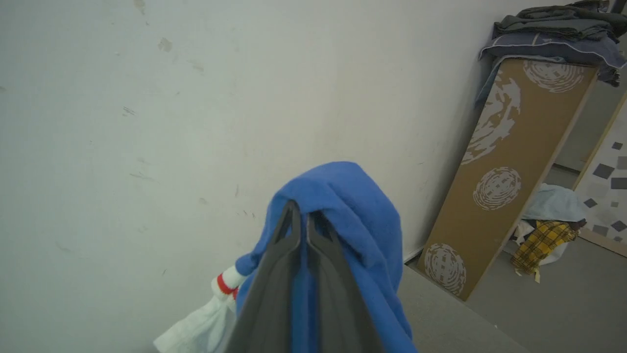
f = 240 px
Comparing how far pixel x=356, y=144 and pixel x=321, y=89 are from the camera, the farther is pixel x=356, y=144.
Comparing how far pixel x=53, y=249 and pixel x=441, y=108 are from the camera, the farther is pixel x=441, y=108.
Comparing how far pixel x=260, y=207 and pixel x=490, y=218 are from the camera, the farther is pixel x=490, y=218.
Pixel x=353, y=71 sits 48.7 centimetres from the camera.
